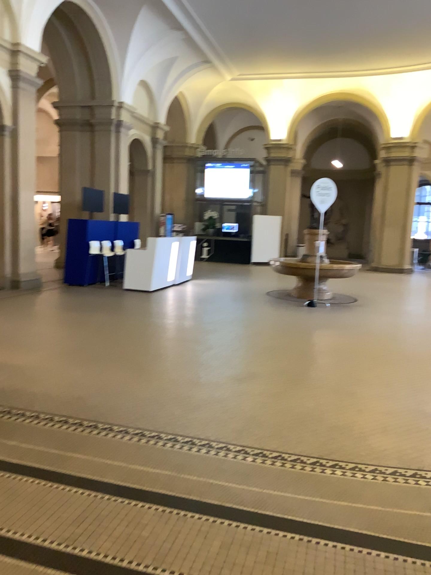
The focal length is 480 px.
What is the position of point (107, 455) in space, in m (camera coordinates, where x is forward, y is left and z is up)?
(3.07, 0.69, -1.12)

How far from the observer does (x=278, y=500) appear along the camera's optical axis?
2.66 metres

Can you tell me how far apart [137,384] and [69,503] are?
1878mm

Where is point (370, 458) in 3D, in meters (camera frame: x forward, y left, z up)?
(3.20, -1.04, -1.18)

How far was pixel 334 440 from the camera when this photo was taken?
11.3 ft

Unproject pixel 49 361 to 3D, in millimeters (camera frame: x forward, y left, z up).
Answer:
(4785, 1653, -804)

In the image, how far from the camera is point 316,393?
14.4 ft

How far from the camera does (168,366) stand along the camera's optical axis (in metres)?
4.94

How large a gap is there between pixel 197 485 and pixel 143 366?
2.22 m

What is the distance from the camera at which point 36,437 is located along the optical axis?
327 centimetres

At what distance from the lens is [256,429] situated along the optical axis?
142 inches

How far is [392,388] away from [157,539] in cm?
304

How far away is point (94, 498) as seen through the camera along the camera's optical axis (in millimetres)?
2594

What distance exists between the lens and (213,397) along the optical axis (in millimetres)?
4191

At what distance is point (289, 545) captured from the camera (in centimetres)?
230

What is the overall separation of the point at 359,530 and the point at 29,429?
2278mm
